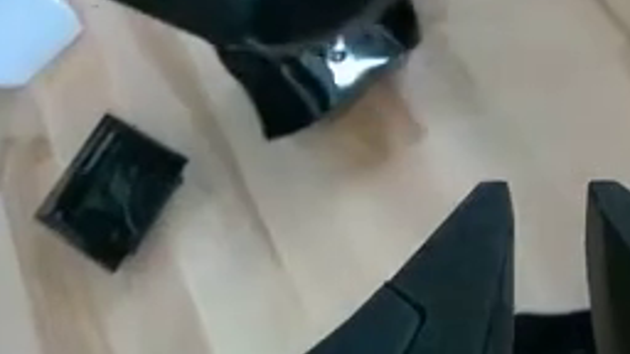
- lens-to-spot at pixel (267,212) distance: 16in
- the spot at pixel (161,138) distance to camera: 17in
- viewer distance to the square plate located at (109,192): 17in
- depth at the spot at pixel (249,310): 15in
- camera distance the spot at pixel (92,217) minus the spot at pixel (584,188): 4in
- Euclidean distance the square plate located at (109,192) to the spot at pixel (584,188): 9in
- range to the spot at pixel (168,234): 16in
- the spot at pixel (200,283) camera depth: 16in
